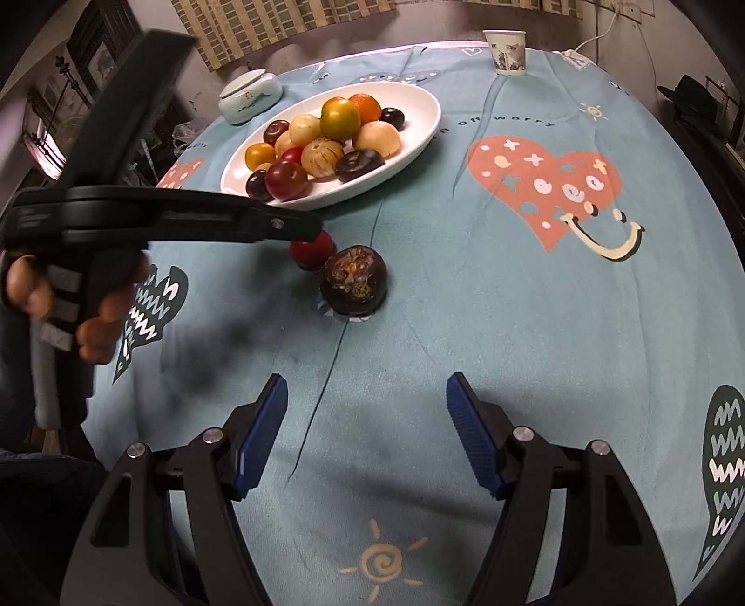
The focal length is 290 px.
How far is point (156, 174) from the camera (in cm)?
128.2
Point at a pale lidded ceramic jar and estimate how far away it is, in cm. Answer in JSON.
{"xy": [248, 95], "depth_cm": 39.6}
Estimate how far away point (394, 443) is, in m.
0.143
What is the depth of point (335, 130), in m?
0.221
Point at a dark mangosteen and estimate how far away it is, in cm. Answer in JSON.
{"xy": [352, 279], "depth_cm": 17.3}
